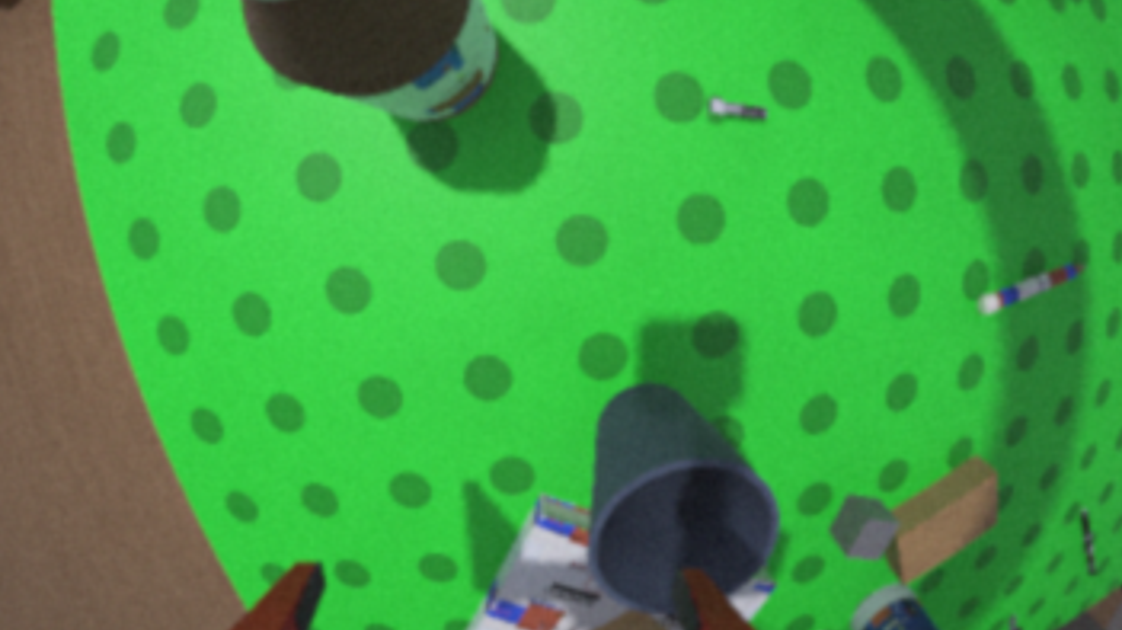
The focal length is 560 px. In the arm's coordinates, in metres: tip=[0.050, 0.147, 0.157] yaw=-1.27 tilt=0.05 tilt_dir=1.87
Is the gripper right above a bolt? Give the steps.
Bolt: at (740, 110)
Spot straight below the gripper: (518, 386)
Offset right in the image: about 0.090 m
Offset up in the image: about 0.128 m
Image right, in the arm's axes = (cos(yaw), sin(yaw)) = (cos(-1.27), sin(-1.27)) = (0.296, -0.955)
Image up, in the arm's axes = (-sin(yaw), cos(yaw)) = (0.955, 0.296)
Move = offset right * image right + offset up * image up = 0.090 * (0.296, -0.955) + 0.128 * (0.955, 0.296) = (0.149, -0.048) m
Target = tip + move = (0.050, 0.147) + (0.149, -0.048) = (0.199, 0.099) m
Distance to move = sqrt(0.149^2 + (-0.048)^2) = 0.157 m
Lined up (within 0.02 m)? 0.157 >= 0.02, so no
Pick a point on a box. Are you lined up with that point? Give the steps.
Box: at (944, 519)
Spot straight below the gripper: (518, 386)
Offset right in the image: about 0.252 m
Offset up in the image: about -0.069 m
Image right, in the arm's axes = (cos(yaw), sin(yaw)) = (cos(-1.27), sin(-1.27)) = (0.296, -0.955)
Image up, in the arm's axes = (-sin(yaw), cos(yaw)) = (0.955, 0.296)
Move = offset right * image right + offset up * image up = 0.252 * (0.296, -0.955) + (-0.069) * (0.955, 0.296) = (0.009, -0.261) m
Target = tip + move = (0.050, 0.147) + (0.009, -0.261) = (0.059, -0.114) m
Distance to move = sqrt(0.009^2 + (-0.261)^2) = 0.261 m
Lined up (within 0.02 m)? 0.261 >= 0.02, so no
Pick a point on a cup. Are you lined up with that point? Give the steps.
Cup: at (672, 506)
Spot straight below the gripper: (518, 386)
Offset right in the image: about 0.072 m
Offset up in the image: about -0.042 m
Image right, in the arm's axes = (cos(yaw), sin(yaw)) = (cos(-1.27), sin(-1.27)) = (0.296, -0.955)
Image up, in the arm's axes = (-sin(yaw), cos(yaw)) = (0.955, 0.296)
Move = offset right * image right + offset up * image up = 0.072 * (0.296, -0.955) + (-0.042) * (0.955, 0.296) = (-0.019, -0.081) m
Target = tip + move = (0.050, 0.147) + (-0.019, -0.081) = (0.031, 0.066) m
Distance to move = sqrt((-0.019)^2 + (-0.081)^2) = 0.083 m
Lined up (within 0.02 m)? 0.083 >= 0.02, so no
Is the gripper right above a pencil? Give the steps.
Pencil: at (1024, 289)
Spot straight below the gripper: (518, 386)
Offset right in the image: about 0.281 m
Offset up in the image: about 0.065 m
Image right, in the arm's axes = (cos(yaw), sin(yaw)) = (cos(-1.27), sin(-1.27)) = (0.296, -0.955)
Image up, in the arm's axes = (-sin(yaw), cos(yaw)) = (0.955, 0.296)
Move = offset right * image right + offset up * image up = 0.281 * (0.296, -0.955) + 0.065 * (0.955, 0.296) = (0.145, -0.249) m
Target = tip + move = (0.050, 0.147) + (0.145, -0.249) = (0.195, -0.102) m
Distance to move = sqrt(0.145^2 + (-0.249)^2) = 0.288 m
Lined up (within 0.02 m)? 0.288 >= 0.02, so no
